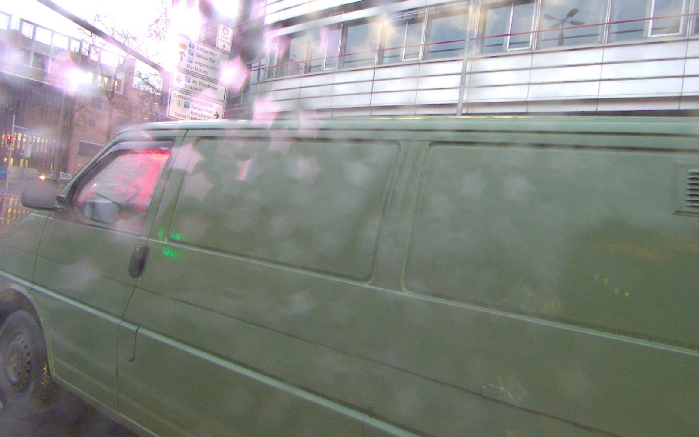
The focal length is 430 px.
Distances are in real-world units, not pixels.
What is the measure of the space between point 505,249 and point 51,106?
166ft

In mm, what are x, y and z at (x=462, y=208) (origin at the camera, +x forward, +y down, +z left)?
(1306, -29, -342)

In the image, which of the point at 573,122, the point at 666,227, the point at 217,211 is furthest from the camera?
the point at 217,211

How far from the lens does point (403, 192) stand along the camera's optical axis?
140 cm

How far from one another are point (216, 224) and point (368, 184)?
79 cm

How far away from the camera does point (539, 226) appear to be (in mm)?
1199

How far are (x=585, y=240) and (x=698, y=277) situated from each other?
0.25m

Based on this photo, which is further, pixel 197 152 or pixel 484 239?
pixel 197 152

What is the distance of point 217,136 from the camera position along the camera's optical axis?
206 cm

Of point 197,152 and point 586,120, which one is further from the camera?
point 197,152

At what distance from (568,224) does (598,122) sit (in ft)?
1.28

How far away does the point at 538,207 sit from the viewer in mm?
1196

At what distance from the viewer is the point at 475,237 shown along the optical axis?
118 cm

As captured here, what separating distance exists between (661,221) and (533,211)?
343 mm

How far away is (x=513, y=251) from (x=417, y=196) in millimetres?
336

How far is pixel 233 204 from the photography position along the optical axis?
6.13ft

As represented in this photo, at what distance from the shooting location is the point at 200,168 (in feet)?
6.84

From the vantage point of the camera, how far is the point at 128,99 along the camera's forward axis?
1478cm

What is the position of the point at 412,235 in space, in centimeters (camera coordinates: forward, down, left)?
(148, 6, -22)

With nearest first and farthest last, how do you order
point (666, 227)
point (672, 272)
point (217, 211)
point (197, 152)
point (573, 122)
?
1. point (672, 272)
2. point (666, 227)
3. point (573, 122)
4. point (217, 211)
5. point (197, 152)

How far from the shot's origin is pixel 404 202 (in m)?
1.40

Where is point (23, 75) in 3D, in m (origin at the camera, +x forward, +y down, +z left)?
(55.50, -17.96, 42.64)

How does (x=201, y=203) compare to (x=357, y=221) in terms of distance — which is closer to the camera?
(x=357, y=221)
